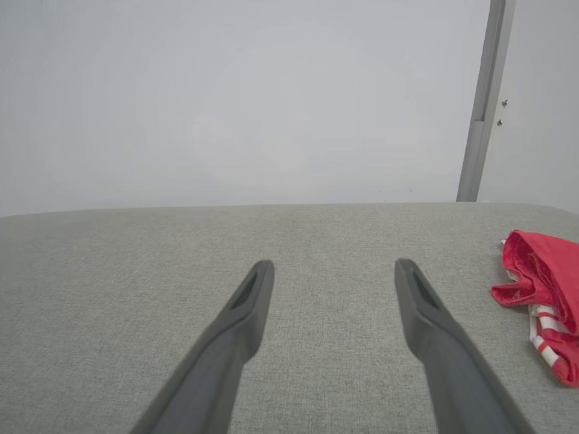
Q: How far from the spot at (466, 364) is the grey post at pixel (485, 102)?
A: I'd say 68.7 centimeters.
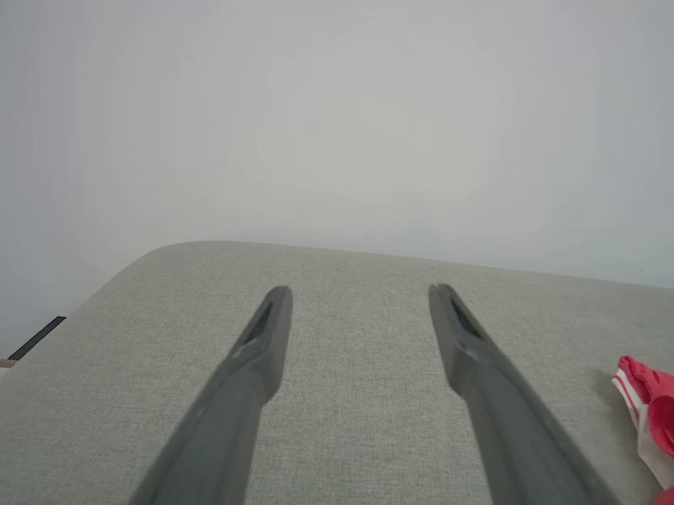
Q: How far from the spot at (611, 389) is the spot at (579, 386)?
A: I'd say 2.7 centimeters.
